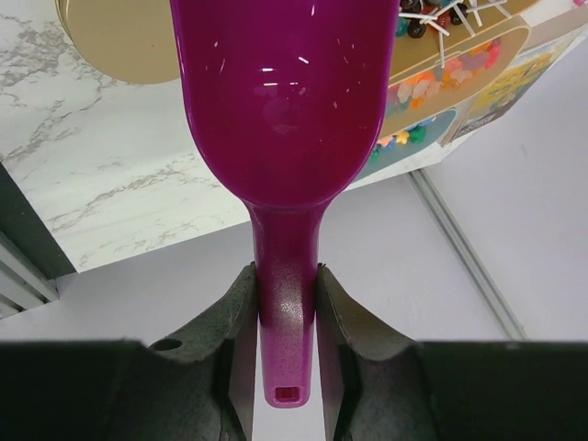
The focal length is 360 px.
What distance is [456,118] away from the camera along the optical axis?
1.688 feet

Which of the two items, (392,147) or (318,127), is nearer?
(318,127)

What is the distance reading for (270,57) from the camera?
0.316 ft

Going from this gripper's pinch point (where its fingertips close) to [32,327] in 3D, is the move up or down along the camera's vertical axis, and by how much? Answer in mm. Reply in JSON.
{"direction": "down", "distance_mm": 126}

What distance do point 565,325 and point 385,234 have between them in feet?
1.179

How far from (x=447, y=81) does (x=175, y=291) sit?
0.473m

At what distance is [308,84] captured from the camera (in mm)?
99

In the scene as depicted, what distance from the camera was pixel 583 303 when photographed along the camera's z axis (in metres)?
0.610

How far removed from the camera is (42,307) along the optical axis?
505 mm

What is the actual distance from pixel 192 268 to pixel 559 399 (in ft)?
1.937

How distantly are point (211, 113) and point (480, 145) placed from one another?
0.711m

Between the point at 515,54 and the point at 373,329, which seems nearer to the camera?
the point at 373,329

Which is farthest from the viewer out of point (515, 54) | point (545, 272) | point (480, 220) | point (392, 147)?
point (480, 220)

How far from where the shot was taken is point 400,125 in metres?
0.389

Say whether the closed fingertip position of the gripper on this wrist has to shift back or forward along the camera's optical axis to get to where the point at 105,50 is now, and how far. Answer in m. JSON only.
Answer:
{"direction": "forward", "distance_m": 0.041}

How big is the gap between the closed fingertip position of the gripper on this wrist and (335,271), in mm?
531

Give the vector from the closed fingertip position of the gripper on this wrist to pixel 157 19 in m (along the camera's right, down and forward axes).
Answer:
(-0.070, -0.128, 0.040)

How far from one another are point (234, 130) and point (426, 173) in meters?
0.785

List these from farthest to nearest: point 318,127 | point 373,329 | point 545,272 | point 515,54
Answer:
point 545,272
point 515,54
point 318,127
point 373,329

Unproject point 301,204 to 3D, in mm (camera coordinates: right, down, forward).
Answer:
(3, -5, 111)

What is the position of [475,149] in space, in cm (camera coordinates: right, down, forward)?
(35.9, -14.1, 69.9)

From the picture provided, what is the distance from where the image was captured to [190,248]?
599 mm

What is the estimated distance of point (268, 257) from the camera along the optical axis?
123 millimetres

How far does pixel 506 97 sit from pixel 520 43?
197 mm

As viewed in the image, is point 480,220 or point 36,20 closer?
point 36,20

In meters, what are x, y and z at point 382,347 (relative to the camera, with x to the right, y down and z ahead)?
(0.017, 0.024, 0.068)

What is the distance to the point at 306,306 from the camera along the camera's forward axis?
131mm
